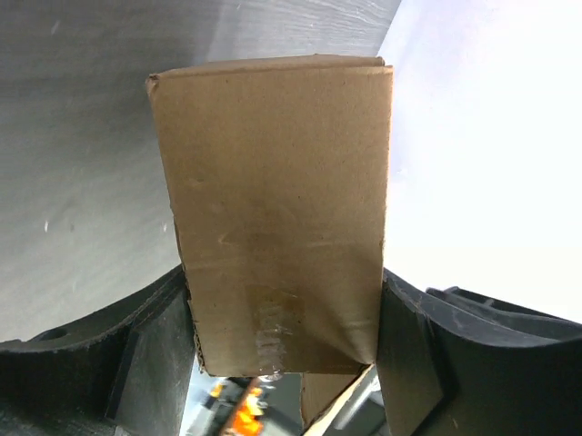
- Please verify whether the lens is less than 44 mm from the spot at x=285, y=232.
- no
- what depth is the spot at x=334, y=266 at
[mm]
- It's 110 mm away.
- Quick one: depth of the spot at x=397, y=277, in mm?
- 116 mm from the camera.
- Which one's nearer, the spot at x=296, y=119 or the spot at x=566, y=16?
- The closer one is the spot at x=296, y=119.
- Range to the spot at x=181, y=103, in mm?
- The camera is 90 mm from the spot at x=181, y=103.
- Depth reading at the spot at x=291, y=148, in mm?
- It's roughly 95 mm from the lens.
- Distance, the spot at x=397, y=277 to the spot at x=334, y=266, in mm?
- Approximately 23 mm.
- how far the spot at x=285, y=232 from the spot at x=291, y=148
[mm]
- It's about 25 mm.
